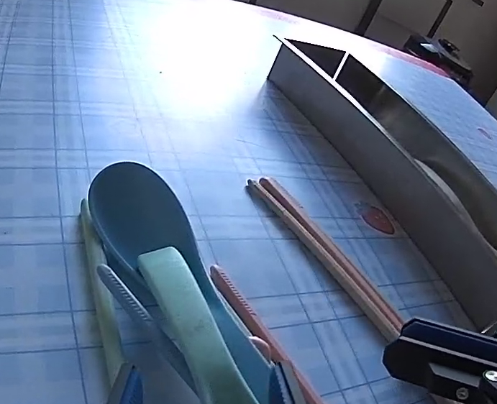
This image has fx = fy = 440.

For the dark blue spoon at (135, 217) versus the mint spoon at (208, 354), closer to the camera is the mint spoon.
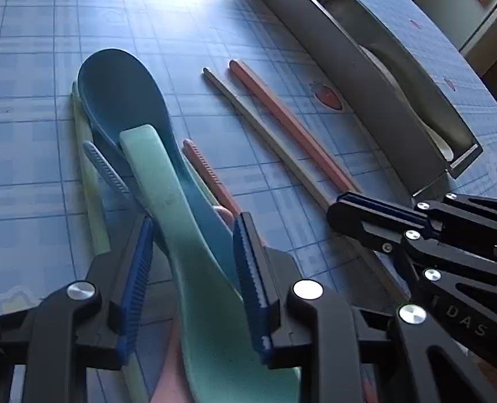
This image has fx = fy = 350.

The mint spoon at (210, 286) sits 125mm from the camera.
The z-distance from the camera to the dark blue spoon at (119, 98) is 154mm.
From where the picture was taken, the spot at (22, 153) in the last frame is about 132mm away.
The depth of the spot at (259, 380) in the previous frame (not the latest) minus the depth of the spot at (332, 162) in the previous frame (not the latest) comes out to -175mm.
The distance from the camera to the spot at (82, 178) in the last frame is 143mm.
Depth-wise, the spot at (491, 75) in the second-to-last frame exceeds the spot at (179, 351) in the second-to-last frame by 1789mm.
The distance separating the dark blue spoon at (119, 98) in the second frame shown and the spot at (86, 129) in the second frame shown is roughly 22mm.
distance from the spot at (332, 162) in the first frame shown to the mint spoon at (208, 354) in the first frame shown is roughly 208mm
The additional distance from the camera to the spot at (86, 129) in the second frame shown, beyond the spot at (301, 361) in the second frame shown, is 76mm.
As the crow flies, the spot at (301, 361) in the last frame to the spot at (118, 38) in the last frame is 203mm.
